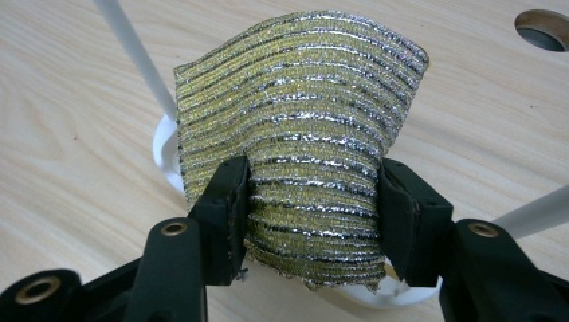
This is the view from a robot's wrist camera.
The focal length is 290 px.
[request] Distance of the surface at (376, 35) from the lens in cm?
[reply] 9.2 centimeters
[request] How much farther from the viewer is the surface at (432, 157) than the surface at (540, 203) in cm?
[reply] 10.6 centimeters
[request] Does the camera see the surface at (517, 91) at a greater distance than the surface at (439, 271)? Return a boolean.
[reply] True
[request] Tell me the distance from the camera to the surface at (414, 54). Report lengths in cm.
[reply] 9.9 centimeters
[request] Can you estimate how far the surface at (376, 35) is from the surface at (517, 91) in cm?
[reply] 17.6 centimeters
